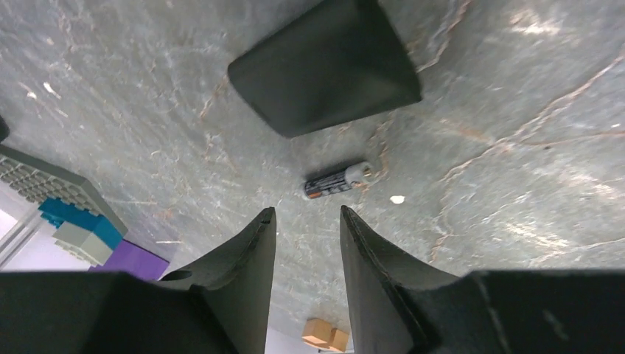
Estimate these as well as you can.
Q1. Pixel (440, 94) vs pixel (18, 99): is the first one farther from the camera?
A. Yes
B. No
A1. B

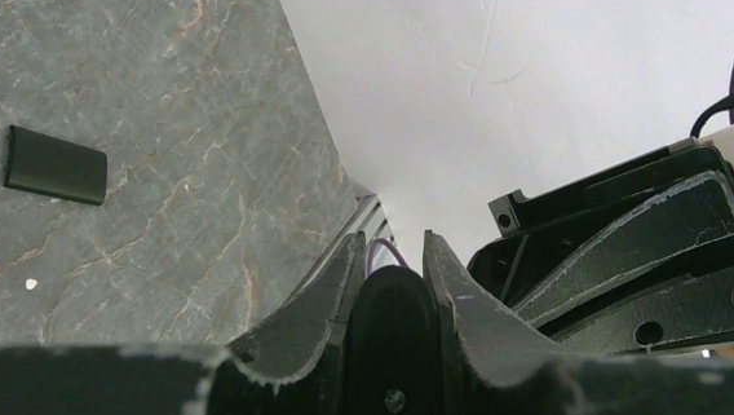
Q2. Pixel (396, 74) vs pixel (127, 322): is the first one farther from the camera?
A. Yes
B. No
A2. A

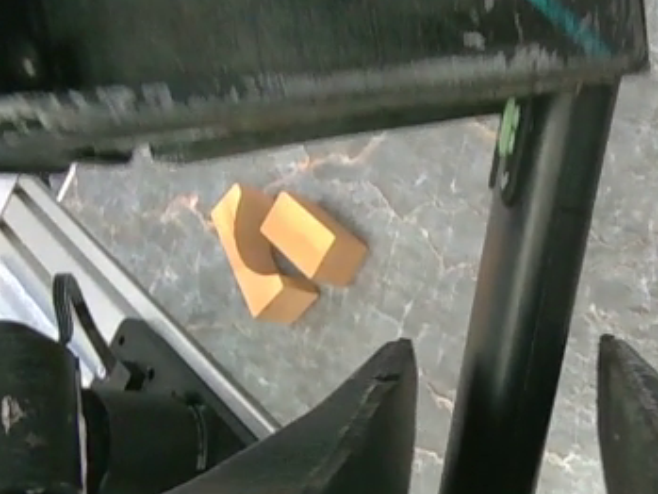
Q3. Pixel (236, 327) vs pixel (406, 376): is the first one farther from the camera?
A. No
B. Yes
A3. B

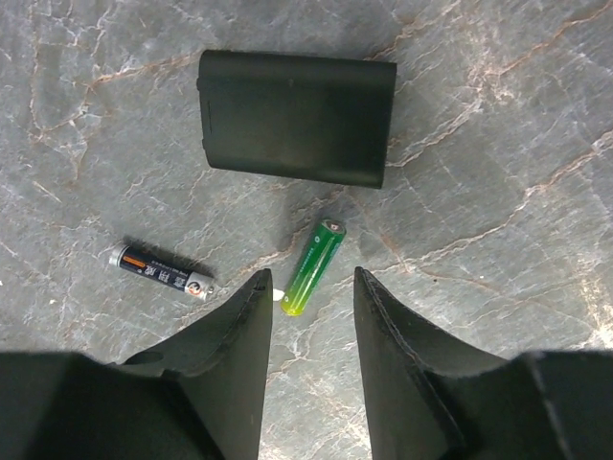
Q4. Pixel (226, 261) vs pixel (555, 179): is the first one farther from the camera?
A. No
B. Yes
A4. B

